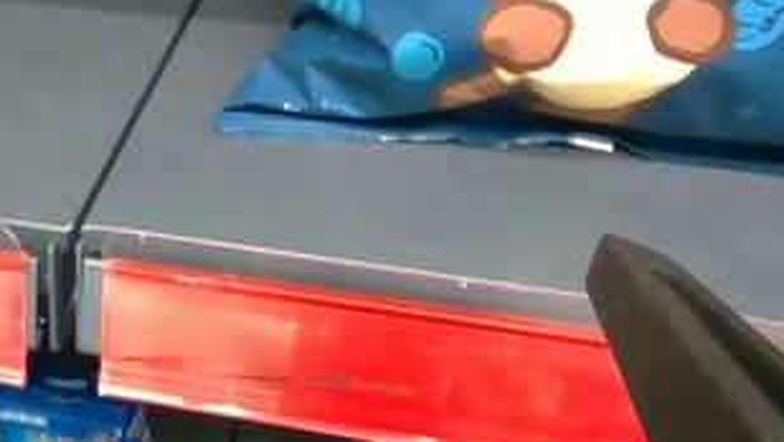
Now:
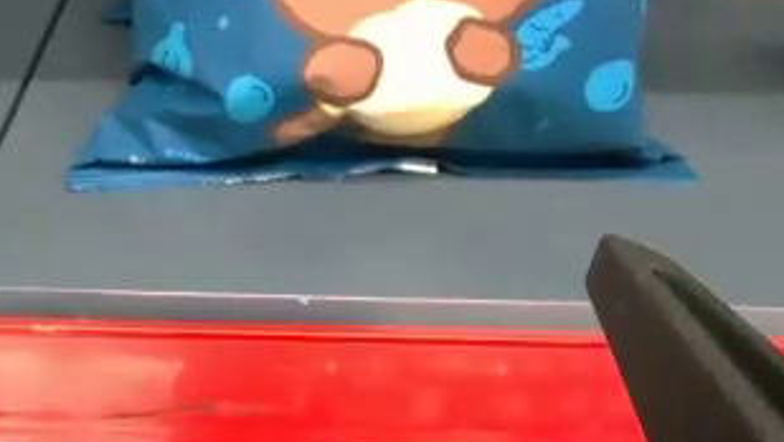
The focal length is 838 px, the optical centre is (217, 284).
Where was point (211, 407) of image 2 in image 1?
[342, 378]
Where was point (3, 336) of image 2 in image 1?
[144, 282]
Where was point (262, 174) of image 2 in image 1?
[420, 134]
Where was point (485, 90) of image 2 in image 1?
[686, 68]
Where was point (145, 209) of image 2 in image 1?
[295, 163]
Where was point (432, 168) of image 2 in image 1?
[608, 146]
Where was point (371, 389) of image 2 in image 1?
[516, 382]
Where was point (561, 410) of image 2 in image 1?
hidden
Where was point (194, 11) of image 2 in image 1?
out of view
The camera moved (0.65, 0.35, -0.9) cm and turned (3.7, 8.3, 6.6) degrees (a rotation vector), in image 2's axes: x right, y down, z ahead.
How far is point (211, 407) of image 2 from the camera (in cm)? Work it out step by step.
In image 1: (342, 378)
Lens distortion: small
Corrected for the turn = (342, 378) rotated by (-3.7, -8.3, -6.6) degrees = (233, 424)
Shift in x = 233 - 211 = 22 px
Pixels from centre = 233 - 217 = 16 px
Depth = (focal length * move right - pixels from centre * move ahead) / shift = (838 * 0.65 - 16 * (-0.9)) / 22 = (544.7 - (-14.4)) / 22 = 559.1 / 22 = 25.4 cm
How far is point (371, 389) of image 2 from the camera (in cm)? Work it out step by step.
In image 1: (516, 382)
Lens distortion: small
Corrected for the turn = (516, 382) rotated by (-3.7, -8.3, -6.6) degrees = (399, 405)
Shift in x = 399 - 371 = 28 px
Pixels from centre = 399 - 217 = 182 px
Depth = (focal length * move right - pixels from centre * move ahead) / shift = (838 * 0.65 - 182 * (-0.9)) / 28 = (544.7 - (-163.8)) / 28 = 708.5 / 28 = 25.3 cm
